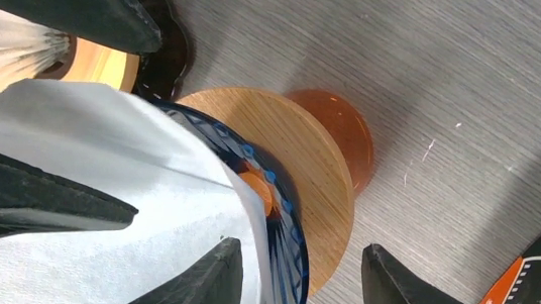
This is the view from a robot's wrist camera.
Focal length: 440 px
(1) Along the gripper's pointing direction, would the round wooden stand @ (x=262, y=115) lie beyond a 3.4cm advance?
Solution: Yes
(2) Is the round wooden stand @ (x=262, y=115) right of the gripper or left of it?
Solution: left
